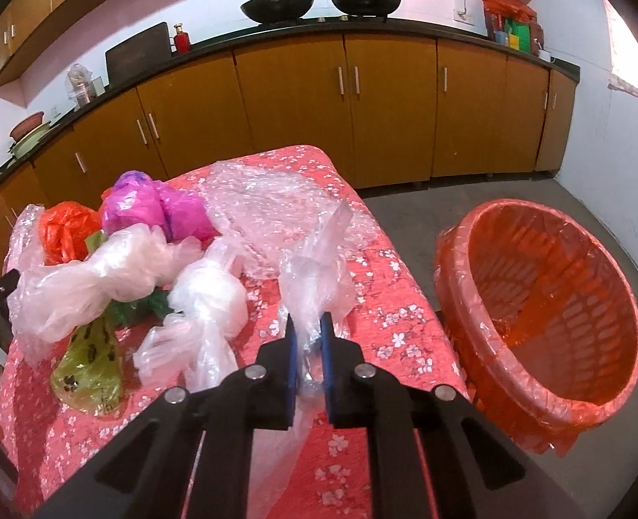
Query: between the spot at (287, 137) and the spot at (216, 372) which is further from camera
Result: spot at (287, 137)
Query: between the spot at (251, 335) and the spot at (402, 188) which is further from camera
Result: spot at (402, 188)
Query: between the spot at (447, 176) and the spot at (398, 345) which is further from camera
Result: spot at (447, 176)
